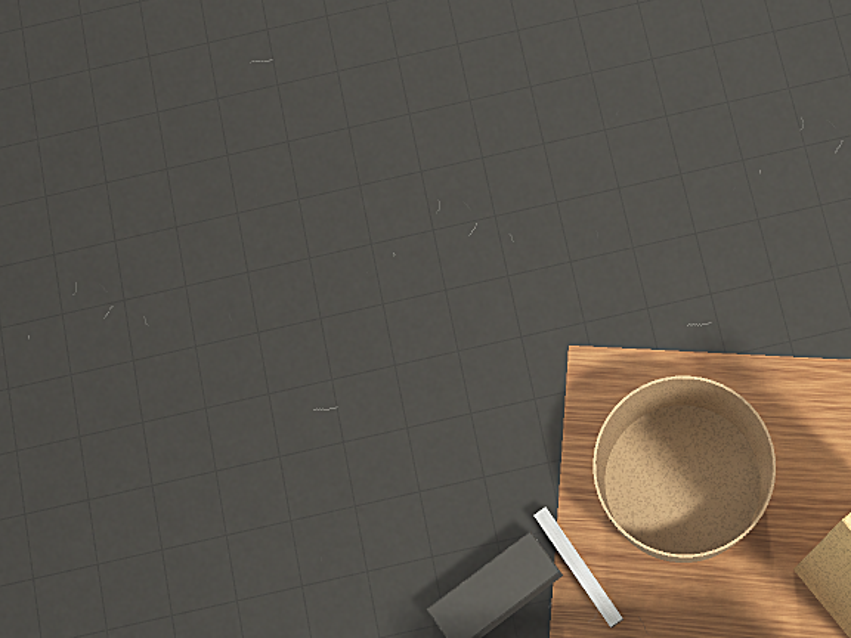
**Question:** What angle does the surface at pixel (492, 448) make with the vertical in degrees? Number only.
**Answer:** 90

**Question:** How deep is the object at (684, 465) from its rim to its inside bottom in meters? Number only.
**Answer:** 0.07

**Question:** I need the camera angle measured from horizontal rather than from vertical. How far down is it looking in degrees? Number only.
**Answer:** 74

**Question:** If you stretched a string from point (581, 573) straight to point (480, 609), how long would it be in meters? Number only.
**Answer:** 0.06

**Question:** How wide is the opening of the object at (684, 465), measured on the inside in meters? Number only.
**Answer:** 0.09

